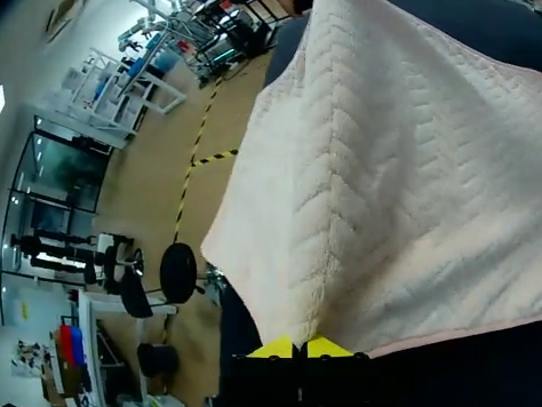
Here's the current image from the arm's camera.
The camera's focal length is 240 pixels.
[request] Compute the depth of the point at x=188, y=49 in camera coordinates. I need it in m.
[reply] The depth is 3.33 metres.
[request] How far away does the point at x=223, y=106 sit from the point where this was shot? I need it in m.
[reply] Its depth is about 1.97 metres.
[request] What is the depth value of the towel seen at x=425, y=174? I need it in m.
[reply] Close to 0.14 metres.
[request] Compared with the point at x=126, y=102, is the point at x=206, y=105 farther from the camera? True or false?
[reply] false
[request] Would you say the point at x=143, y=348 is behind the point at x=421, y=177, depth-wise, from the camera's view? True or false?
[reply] true
